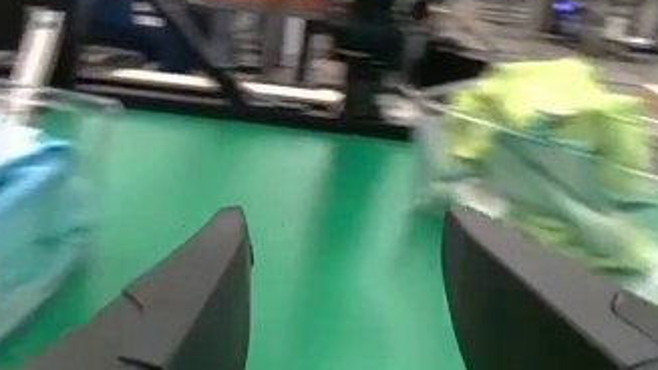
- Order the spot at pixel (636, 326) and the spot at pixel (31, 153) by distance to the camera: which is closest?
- the spot at pixel (636, 326)
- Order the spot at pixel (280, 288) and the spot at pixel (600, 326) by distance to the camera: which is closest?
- the spot at pixel (600, 326)
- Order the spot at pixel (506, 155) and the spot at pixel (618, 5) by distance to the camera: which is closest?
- the spot at pixel (506, 155)
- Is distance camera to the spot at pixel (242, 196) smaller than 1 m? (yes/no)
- yes
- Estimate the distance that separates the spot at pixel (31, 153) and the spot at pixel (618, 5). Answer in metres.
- about 4.873 m
